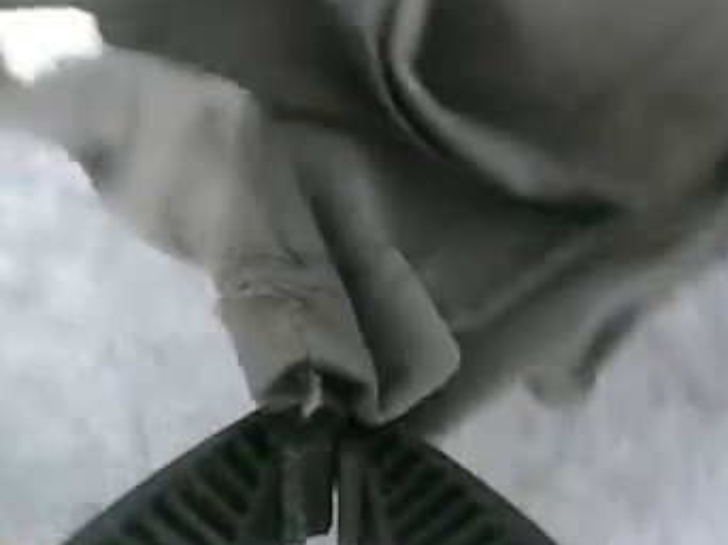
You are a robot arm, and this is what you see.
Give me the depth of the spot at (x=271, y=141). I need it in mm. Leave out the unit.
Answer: 138
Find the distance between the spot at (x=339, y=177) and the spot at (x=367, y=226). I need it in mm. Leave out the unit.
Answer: 9
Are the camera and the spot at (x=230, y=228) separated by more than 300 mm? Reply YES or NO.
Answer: NO.
